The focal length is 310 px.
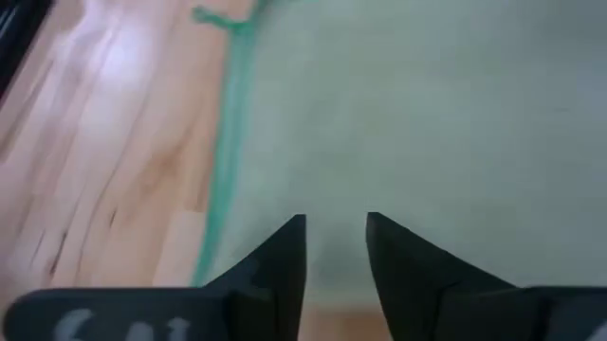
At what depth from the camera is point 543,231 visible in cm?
12.2

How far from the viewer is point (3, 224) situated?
22.2 centimetres

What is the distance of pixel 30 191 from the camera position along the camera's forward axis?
22.5cm

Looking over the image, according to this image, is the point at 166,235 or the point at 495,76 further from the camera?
the point at 166,235

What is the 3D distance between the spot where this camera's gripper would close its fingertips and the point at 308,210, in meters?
0.04

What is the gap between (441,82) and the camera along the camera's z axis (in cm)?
15.6

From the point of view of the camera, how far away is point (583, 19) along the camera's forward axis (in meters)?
0.14

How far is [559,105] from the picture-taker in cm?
13.6

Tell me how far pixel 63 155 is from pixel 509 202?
28.7 cm

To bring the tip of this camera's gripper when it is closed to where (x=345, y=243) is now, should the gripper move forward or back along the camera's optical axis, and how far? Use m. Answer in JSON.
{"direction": "forward", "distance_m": 0.034}

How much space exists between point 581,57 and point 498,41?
0.04 m

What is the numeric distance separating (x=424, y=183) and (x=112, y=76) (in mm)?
245

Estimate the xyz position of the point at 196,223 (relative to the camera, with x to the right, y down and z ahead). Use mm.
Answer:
(-62, 28, 173)

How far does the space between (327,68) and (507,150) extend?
103mm

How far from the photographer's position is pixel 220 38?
0.713 feet

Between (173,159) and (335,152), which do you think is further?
(173,159)

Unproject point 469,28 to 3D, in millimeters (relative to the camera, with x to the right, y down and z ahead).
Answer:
(86, -77, 162)

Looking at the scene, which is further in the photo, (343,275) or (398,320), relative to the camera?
(343,275)

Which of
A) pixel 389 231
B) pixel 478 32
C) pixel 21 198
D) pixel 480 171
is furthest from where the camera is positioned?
pixel 21 198

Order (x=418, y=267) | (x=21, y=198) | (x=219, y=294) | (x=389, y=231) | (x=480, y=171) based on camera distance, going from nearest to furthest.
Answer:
(x=219, y=294)
(x=418, y=267)
(x=389, y=231)
(x=480, y=171)
(x=21, y=198)

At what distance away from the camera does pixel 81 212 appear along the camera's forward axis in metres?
0.20

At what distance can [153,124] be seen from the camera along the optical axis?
0.21 meters

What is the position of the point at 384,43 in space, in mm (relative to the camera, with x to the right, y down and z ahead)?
(45, -75, 175)

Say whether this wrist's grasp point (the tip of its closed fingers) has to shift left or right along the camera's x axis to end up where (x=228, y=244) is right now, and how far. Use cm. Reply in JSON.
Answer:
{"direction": "left", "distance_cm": 5.2}

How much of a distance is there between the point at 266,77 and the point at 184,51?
77 millimetres

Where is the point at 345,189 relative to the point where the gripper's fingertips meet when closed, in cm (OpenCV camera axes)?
(0.9, -1.1, 4.2)

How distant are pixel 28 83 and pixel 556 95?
0.39m
